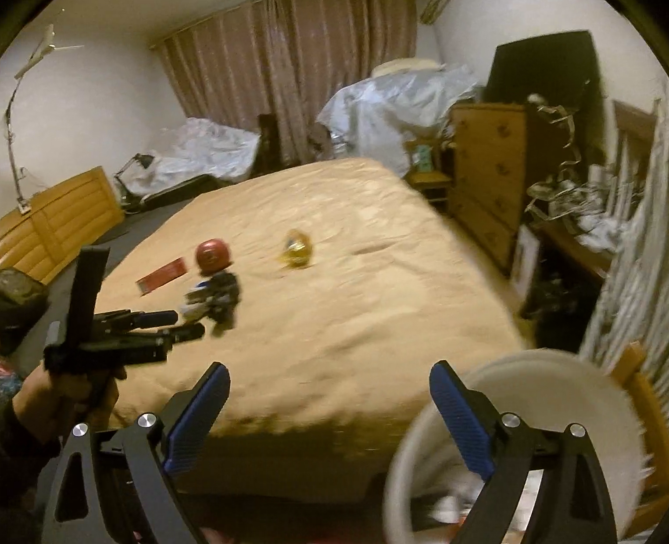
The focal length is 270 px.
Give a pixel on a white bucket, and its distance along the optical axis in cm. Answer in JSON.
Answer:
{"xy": [527, 376], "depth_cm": 20.9}

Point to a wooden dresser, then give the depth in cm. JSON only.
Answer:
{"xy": [488, 174], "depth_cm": 118.1}

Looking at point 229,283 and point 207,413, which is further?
point 229,283

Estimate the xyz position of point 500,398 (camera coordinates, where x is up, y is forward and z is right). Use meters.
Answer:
(-0.133, 0.228, 0.182)

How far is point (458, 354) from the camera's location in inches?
10.37

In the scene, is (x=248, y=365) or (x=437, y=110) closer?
(x=248, y=365)

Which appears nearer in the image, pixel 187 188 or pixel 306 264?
pixel 306 264

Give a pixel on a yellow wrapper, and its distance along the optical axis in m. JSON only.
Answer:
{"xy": [297, 249], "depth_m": 0.480}

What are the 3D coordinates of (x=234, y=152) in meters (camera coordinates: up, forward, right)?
(1.088, 2.132, -0.892)

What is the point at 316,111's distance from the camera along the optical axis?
7.534 feet

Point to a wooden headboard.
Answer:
[45,227]

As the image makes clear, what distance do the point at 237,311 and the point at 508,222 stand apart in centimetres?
122.8

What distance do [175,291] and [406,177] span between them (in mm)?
1831

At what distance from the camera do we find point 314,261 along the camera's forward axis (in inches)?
19.31

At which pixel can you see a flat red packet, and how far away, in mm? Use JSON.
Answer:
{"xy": [161, 275], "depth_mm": 528}

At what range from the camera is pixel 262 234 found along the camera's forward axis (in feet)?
2.200

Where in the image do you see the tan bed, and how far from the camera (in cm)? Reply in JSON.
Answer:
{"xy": [352, 297], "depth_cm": 37.7}

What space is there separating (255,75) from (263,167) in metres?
1.048

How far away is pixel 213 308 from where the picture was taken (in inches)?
14.63

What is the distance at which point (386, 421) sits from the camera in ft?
0.780

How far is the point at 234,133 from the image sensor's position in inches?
90.63

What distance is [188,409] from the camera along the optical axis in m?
0.074

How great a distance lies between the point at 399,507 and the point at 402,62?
276.8 centimetres
